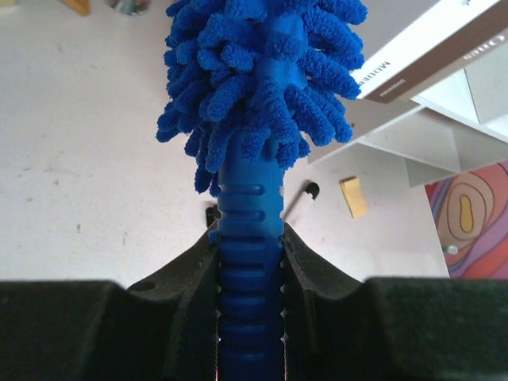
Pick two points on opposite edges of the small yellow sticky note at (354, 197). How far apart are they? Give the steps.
True span ~ 8.2 cm
Edges: (348, 178), (361, 216)
Span in the image = sqrt((361 - 348)**2 + (216 - 178)**2) = 40 px
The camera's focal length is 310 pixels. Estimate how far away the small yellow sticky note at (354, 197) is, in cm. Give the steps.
Distance = focal length * true span / span in the image = 310 * 8.2 / 40 = 63.5 cm
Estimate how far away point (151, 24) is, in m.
0.520
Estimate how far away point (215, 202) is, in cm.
49.0
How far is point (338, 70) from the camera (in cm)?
10.1
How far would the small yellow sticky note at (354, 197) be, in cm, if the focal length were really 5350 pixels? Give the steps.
Distance = focal length * true span / span in the image = 5350 * 8.2 / 40 = 1096.7 cm
